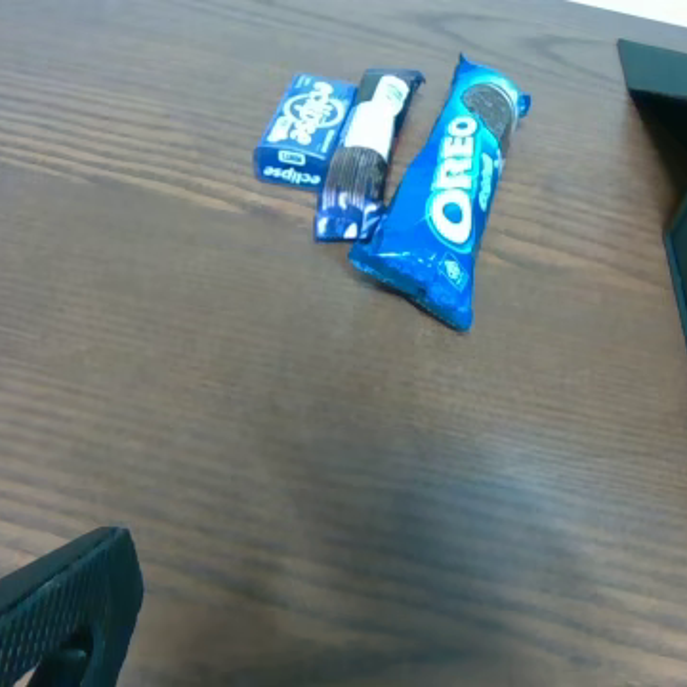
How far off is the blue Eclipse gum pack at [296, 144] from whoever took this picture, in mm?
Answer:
309 mm
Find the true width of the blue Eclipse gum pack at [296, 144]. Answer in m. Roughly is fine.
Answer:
0.04 m
